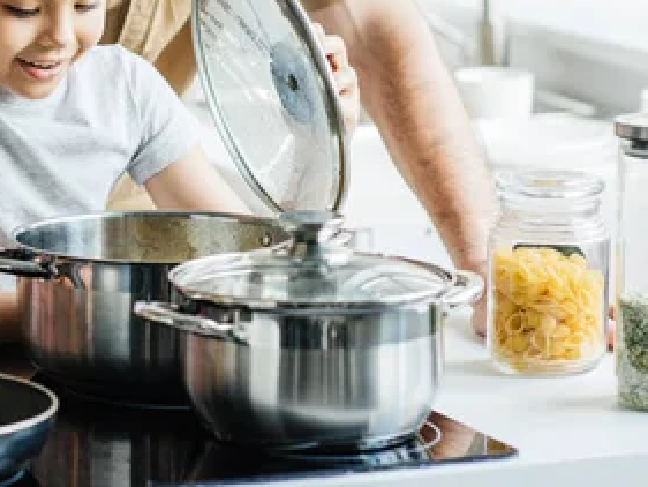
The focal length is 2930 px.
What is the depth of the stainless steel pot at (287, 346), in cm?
205.3
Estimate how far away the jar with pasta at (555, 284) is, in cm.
232.6
